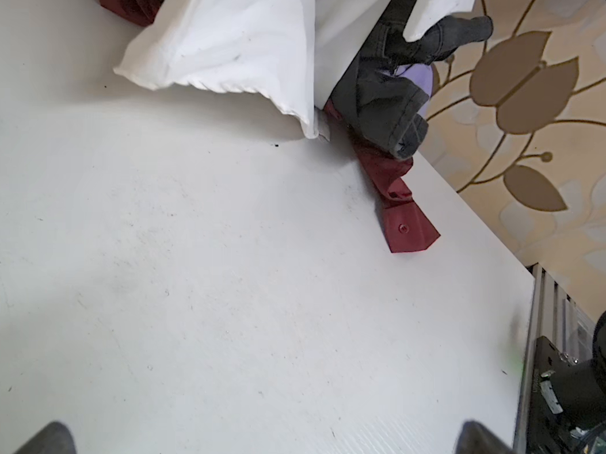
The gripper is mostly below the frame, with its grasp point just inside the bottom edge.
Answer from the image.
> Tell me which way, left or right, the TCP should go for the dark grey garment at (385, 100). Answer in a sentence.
To reach the dark grey garment at (385, 100), the hand has to go right.
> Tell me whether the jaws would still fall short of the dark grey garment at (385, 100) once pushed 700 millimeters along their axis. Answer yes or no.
no
